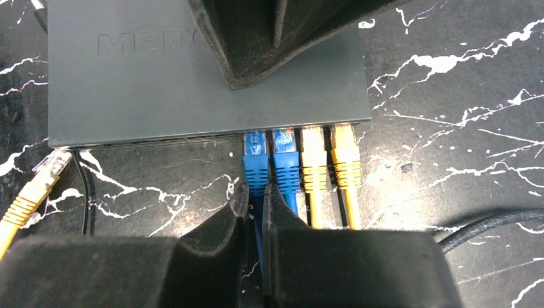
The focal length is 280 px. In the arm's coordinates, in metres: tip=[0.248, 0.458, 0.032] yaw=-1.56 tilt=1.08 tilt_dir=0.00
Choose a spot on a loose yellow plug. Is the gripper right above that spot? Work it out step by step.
Loose yellow plug: at (50, 165)
Going straight down, the gripper lands at: (258, 191)
Gap right in the picture ≈ -0.110 m
Gap up in the picture ≈ 0.013 m
Picture right, in the arm's axes = (cos(yaw), sin(yaw)) = (cos(-1.56), sin(-1.56)) = (0.011, -1.000)
Picture up, in the arm's axes = (-sin(yaw), cos(yaw)) = (1.000, 0.011)
Move = gap right * picture right + gap up * picture up = -0.110 * (0.011, -1.000) + 0.013 * (1.000, 0.011) = (0.012, 0.110) m
Goal = tip + move = (0.248, 0.458) + (0.012, 0.110) = (0.260, 0.568) m
Length of the move = sqrt(0.012^2 + 0.110^2) = 0.111 m
Lined up (within 0.02 m)? 0.111 >= 0.02, so no
